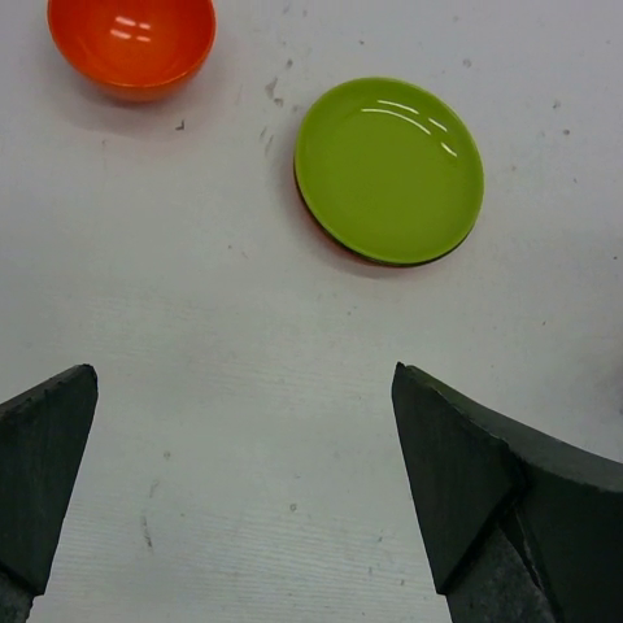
In the photo, is the lime green plate seen at (387, 165) right or left of the orange-red bowl seen at (139, 48)?
right

Toward the lime green plate seen at (387, 165), does the orange-red bowl seen at (139, 48) need to move up or down in the image?
down

